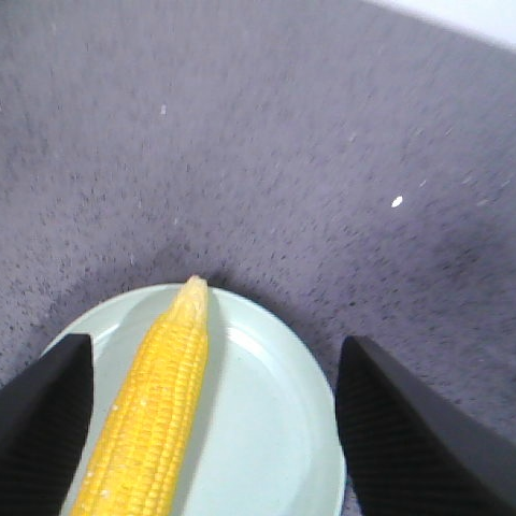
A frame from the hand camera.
In terms of the image's left and right, which way does the cob go to reach the green plate at (263, 454)?
A. right
B. left
A
Would the fingertips stop short of being level with the green plate at (263, 454) if the gripper moved 8.4 cm the way it points?
A. No
B. Yes
B
Looking at this image, if the gripper moves 7 cm forward, will the fingertips travel beyond the cob?
A. Yes
B. No
B
